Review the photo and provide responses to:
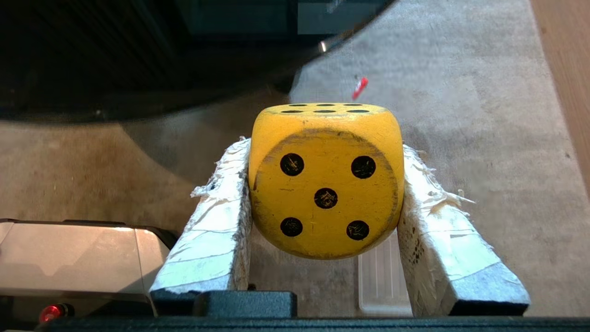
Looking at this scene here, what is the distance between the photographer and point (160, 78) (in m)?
0.291

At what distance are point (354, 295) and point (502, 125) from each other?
0.571m

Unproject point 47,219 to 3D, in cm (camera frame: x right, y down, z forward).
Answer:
(-58.1, 12.0, 69.0)

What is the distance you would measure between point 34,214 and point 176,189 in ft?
1.099

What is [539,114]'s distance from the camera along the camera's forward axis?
762 mm

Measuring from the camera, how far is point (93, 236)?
433mm

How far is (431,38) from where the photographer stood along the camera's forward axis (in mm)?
817

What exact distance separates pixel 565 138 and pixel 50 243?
111.2 centimetres

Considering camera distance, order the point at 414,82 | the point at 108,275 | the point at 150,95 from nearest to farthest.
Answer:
the point at 150,95 < the point at 108,275 < the point at 414,82

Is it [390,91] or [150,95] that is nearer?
[150,95]

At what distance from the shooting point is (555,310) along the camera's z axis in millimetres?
641

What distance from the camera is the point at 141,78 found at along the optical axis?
29.0cm

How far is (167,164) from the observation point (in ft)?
2.376

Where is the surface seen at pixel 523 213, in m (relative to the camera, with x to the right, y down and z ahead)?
(0.543, 0.108, 0.696)

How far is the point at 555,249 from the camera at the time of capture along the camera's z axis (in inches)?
26.60

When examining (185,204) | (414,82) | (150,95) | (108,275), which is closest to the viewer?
(150,95)

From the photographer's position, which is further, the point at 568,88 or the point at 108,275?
the point at 568,88

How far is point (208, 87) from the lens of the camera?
0.289m

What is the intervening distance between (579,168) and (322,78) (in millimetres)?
679

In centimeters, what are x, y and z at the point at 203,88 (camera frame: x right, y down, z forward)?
(-9.0, -7.8, 28.9)

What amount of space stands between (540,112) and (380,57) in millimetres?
438

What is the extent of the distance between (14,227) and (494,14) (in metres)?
1.196

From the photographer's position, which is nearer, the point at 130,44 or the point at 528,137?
the point at 130,44
